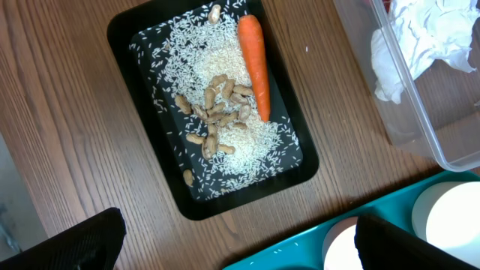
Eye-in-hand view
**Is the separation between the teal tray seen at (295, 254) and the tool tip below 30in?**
yes

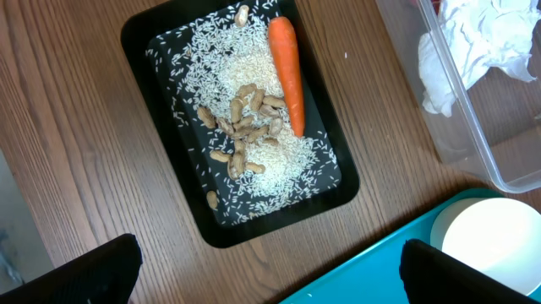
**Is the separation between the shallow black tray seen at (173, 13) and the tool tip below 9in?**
no

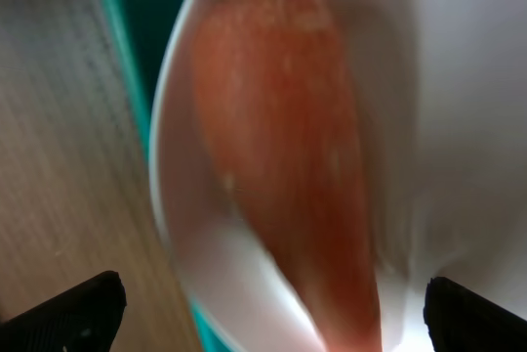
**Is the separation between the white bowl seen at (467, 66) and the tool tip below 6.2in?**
yes

